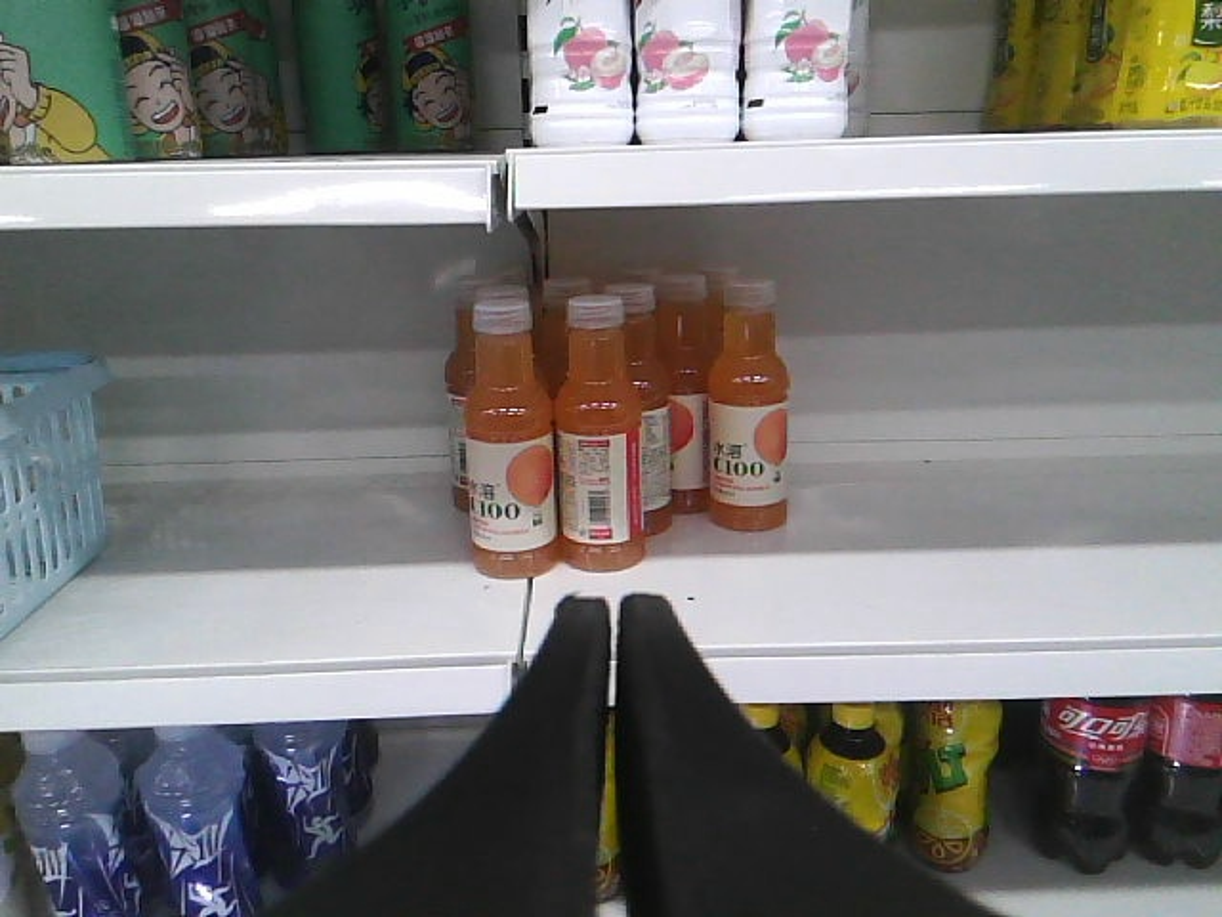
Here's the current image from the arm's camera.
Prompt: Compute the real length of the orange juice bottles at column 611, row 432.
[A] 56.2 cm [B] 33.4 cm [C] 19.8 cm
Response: C

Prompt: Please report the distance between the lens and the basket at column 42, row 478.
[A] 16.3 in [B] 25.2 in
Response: B

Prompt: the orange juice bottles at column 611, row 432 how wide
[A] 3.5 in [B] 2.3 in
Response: B

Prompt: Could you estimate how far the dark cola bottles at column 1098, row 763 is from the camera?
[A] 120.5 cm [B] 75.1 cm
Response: B

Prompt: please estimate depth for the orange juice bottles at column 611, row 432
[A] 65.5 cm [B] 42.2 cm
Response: A

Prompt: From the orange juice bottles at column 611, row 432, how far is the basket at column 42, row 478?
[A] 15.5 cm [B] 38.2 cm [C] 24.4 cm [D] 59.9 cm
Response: B

